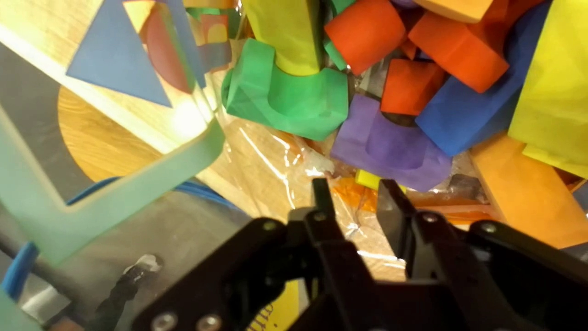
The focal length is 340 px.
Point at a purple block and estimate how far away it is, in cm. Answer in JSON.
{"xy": [387, 148], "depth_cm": 23.5}
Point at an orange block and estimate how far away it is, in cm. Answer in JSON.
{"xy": [415, 78], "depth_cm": 21.6}
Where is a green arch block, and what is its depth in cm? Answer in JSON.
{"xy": [299, 105], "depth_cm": 22.7}
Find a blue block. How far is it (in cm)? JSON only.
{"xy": [466, 115], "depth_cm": 20.1}
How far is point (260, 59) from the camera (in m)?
0.214
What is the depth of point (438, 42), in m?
0.179
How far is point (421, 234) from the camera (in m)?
0.117
